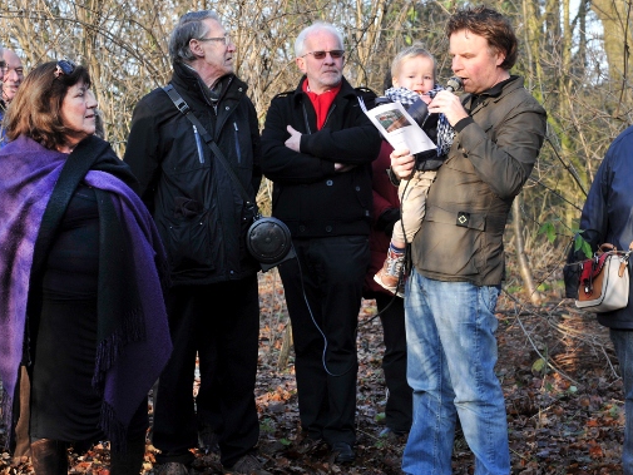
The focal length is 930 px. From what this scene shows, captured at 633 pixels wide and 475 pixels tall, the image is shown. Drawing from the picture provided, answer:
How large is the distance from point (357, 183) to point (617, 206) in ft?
4.95

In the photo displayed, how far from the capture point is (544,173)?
1118cm

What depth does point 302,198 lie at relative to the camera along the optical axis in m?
5.40

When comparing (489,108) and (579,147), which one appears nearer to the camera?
(489,108)

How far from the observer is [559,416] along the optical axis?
21.3 ft

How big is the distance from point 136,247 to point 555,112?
18.5 feet

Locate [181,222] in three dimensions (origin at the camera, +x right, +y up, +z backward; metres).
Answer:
(-0.69, 0.08, -4.75)

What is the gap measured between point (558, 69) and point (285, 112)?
116 inches

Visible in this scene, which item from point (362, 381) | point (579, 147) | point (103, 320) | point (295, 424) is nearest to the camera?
point (103, 320)

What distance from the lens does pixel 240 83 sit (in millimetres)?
5013

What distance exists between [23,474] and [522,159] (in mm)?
3123

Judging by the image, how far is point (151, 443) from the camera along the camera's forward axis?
5.44 meters

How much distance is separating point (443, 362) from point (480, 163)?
1.04 m

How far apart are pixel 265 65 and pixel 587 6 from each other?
18.6ft

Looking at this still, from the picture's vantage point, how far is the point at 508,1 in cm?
1028

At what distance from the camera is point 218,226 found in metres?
4.75

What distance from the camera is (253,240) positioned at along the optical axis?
4.74 m

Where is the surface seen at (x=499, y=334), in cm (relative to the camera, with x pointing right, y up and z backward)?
(173, -91, -878)

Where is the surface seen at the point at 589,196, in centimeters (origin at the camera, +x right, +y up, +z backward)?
(139, 21, -474)

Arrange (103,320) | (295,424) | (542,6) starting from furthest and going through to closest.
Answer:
(542,6), (295,424), (103,320)

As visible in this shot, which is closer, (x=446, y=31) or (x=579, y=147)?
(x=446, y=31)

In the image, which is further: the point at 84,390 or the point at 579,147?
the point at 579,147

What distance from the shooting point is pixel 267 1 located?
7175 millimetres
